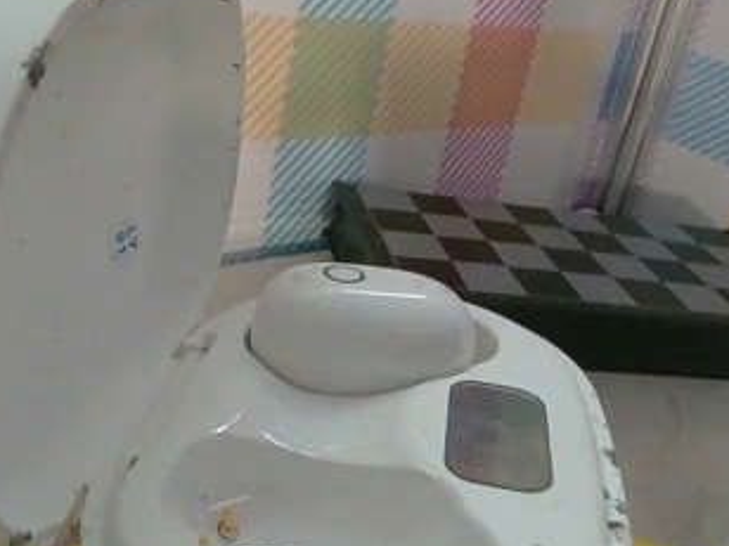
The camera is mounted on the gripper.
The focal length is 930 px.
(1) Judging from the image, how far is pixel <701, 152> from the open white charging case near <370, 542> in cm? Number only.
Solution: 90.2
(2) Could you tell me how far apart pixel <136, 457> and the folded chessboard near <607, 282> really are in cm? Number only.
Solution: 59.2
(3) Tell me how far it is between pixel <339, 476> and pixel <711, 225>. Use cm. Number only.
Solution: 89.5
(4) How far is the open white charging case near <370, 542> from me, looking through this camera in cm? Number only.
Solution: 6.5
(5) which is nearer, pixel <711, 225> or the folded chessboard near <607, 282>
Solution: folded chessboard near <607, 282>
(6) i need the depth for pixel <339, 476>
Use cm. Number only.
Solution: 7.1
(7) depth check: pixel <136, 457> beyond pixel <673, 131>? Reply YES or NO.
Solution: NO
